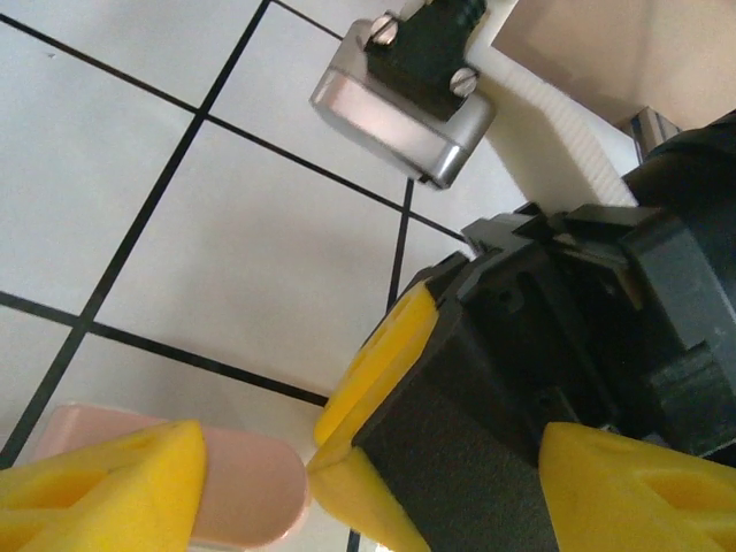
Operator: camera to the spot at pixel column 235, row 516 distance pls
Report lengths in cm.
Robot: About 9.8 cm from the camera.
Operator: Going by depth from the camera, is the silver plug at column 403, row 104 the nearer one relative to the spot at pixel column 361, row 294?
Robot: yes
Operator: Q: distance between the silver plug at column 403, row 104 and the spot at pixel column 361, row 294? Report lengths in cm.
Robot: Roughly 9.7 cm in a straight line.
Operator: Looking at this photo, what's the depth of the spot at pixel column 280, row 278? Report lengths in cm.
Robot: It's about 17.4 cm away.
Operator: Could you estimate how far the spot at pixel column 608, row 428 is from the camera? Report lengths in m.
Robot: Depth: 0.096 m.
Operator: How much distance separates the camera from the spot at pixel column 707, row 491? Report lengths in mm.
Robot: 68 mm from the camera.
